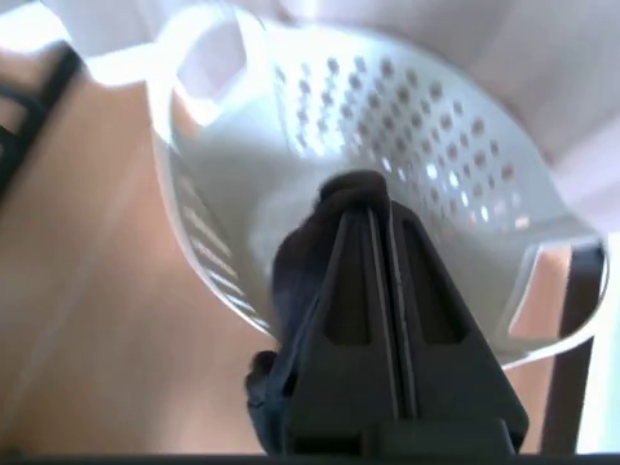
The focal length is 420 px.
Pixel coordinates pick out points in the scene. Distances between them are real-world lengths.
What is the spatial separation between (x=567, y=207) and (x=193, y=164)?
0.401 meters

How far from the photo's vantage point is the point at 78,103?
0.769 meters

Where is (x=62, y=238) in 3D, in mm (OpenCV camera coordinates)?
(-389, 9, 705)

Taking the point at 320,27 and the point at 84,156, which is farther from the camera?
the point at 84,156

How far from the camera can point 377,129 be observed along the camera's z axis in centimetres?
63.3

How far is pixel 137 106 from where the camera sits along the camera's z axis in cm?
77.9

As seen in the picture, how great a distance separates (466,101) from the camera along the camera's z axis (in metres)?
0.500

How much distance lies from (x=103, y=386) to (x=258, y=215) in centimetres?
34.6

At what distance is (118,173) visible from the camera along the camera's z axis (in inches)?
29.22

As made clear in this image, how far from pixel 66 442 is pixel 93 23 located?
628mm

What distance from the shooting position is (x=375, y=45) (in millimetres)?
494

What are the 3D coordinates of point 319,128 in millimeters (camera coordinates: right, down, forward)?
(17, -158, 644)

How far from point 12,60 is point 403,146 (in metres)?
0.695

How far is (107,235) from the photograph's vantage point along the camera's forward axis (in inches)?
28.06

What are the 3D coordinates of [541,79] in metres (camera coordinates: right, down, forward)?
(0.257, -0.169, 0.443)

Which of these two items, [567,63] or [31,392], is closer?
[567,63]

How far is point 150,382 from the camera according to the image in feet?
2.162

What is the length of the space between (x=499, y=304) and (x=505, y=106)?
0.792ft

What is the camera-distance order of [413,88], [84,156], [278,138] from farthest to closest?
[84,156] > [278,138] > [413,88]

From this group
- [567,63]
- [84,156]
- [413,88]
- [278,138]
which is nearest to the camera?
[567,63]

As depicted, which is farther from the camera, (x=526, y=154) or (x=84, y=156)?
(x=84, y=156)

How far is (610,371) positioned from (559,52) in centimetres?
48.3

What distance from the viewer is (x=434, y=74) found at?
0.500m
